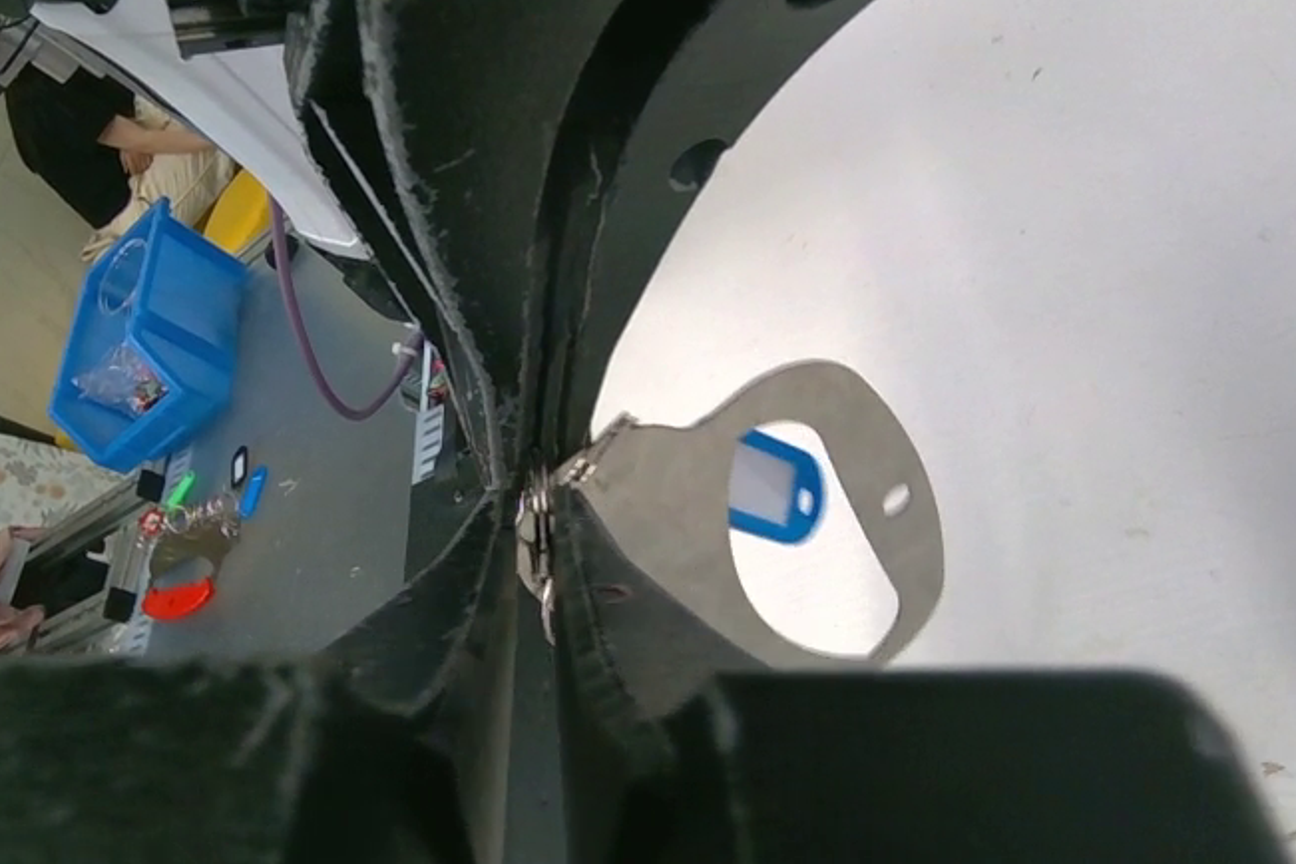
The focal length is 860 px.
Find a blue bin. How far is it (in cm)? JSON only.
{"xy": [168, 285], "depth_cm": 83.9}
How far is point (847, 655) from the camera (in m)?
0.34
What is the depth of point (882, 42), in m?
0.47
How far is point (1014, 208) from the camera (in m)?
0.38
